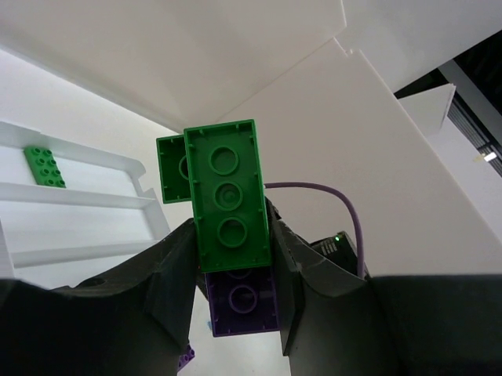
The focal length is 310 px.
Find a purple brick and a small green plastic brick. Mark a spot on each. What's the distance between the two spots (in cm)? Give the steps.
Purple brick: at (243, 301), depth ≈ 14.6 cm
Small green plastic brick: at (222, 150), depth ≈ 13.9 cm
Difference in the image plane ≈ 7.2 cm
Depth difference = 14.6 - 13.9 = 0.7 cm
Distance = √(difference in the image plane² + depth difference²) = √(7.2² + 0.7²) = 7.2 cm
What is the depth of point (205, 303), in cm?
56.2
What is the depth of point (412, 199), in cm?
74.5
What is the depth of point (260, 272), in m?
0.146
